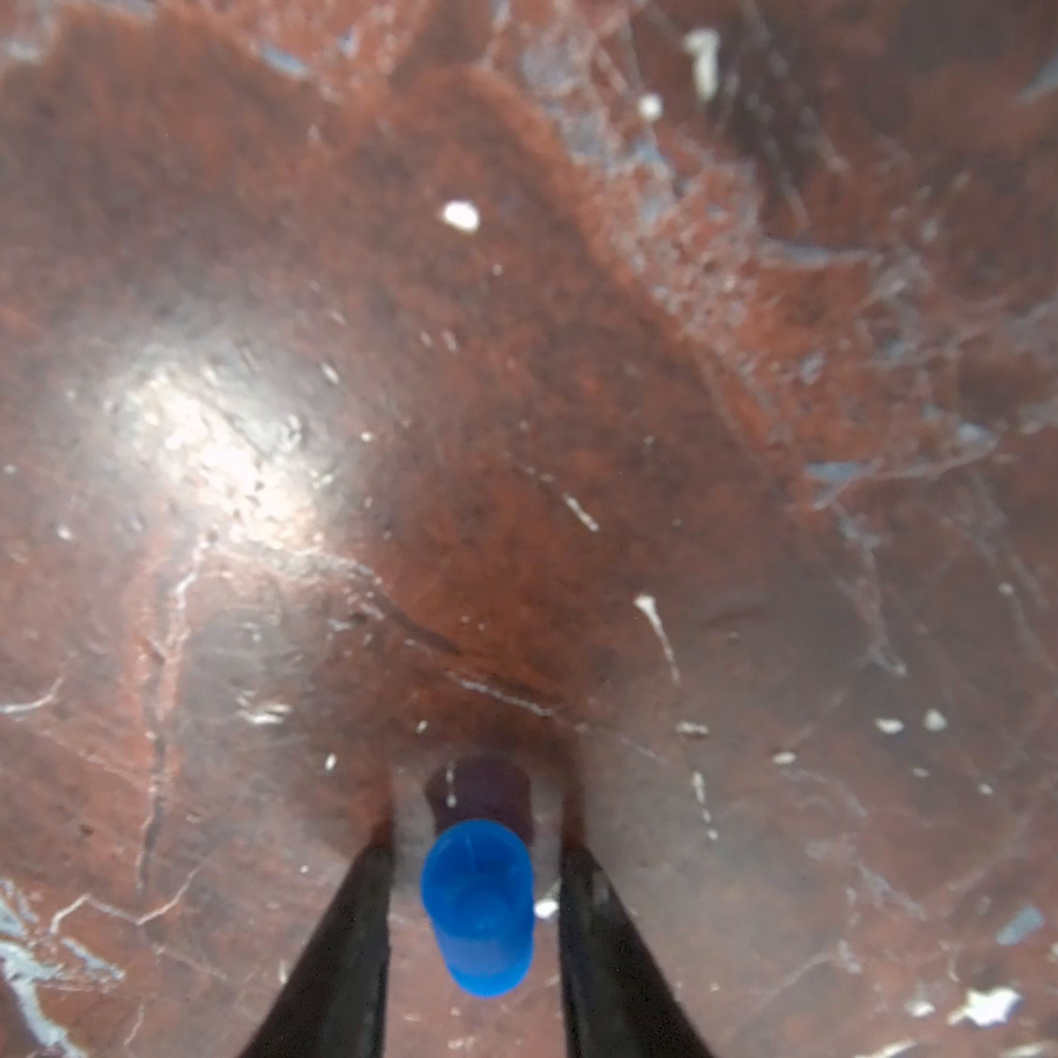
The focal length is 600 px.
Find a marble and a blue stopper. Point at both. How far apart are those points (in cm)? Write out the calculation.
Marble: at (780, 475), depth ≈ 7.0 cm
Blue stopper: at (480, 879), depth ≈ 8.6 cm
Difference across the image ≈ 6.4 cm
Depth difference = 8.6 - 7.0 = 1.6 cm
Total distance = sqrt(difference across the image^2 + depth difference^2) = sqrt(6.4^2 + 1.6^2) = 6.6 cm
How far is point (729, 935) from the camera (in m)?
0.101
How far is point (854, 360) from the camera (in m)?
0.065
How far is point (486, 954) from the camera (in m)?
0.085
